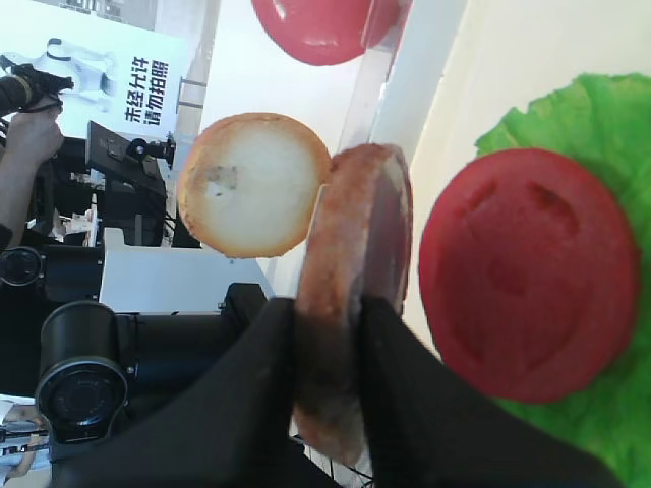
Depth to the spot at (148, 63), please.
~268.7 centimetres
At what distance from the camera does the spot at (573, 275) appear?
~13.9 centimetres
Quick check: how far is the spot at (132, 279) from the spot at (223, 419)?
~88.0 centimetres
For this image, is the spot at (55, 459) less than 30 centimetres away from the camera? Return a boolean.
false
